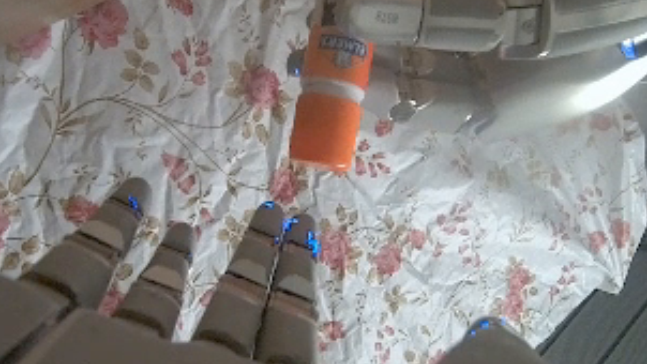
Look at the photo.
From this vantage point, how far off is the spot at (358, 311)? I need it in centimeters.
around 72.6 cm
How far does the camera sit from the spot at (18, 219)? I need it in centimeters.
around 51.7 cm
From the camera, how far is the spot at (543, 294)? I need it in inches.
around 38.7 in
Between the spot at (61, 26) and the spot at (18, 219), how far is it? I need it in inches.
around 8.4 in
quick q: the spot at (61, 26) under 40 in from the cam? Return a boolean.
true
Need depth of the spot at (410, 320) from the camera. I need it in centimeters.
around 78.9 cm
